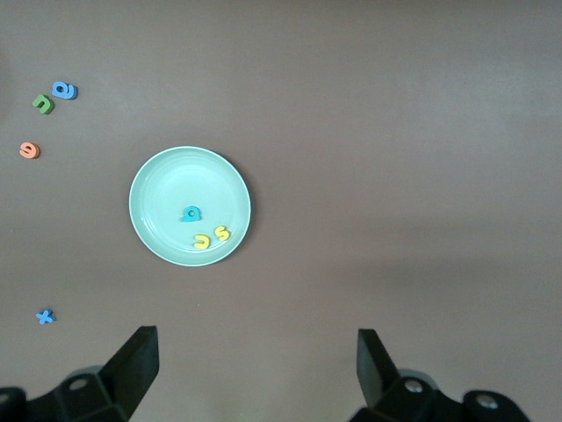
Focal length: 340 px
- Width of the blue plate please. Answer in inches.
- Something like 7.8 inches.
